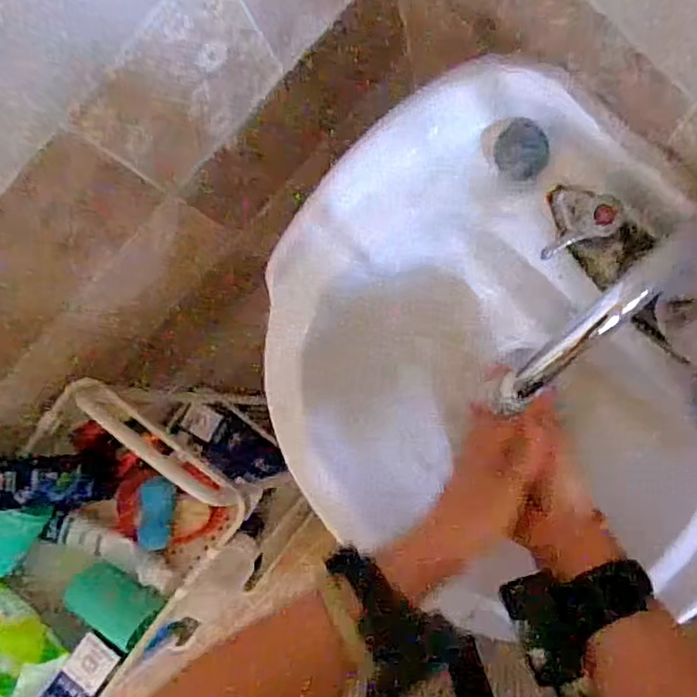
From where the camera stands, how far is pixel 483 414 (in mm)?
436

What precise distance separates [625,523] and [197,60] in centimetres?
52.5

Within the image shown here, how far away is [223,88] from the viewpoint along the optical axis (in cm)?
58.5

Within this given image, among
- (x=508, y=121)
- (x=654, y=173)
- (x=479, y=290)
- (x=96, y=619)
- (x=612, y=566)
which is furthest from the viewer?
(x=96, y=619)

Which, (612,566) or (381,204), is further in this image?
(381,204)

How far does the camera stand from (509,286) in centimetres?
54.4

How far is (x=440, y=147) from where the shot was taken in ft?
1.733

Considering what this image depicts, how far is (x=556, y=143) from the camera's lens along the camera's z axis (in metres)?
0.494

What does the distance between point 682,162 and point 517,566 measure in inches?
12.45

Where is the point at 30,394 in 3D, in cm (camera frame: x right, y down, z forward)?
(-33.0, 5.4, 71.0)

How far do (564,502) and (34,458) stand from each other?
59.0 centimetres

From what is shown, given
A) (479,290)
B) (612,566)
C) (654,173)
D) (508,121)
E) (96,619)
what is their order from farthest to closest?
(96,619) > (479,290) > (508,121) > (654,173) > (612,566)

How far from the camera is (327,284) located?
22.46 inches

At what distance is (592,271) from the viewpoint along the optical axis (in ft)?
1.632

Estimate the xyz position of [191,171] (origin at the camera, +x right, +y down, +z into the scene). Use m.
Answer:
(-0.140, -0.161, 0.627)

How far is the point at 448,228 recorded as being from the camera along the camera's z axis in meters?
0.552

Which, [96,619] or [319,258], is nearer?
[319,258]

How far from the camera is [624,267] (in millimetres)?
481

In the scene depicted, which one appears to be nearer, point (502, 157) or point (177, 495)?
point (502, 157)

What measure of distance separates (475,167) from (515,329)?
143 millimetres

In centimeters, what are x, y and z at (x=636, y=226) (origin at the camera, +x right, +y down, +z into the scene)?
(22.8, -9.6, 46.9)

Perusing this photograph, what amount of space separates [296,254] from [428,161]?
0.137m

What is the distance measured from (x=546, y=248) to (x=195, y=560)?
0.515 meters
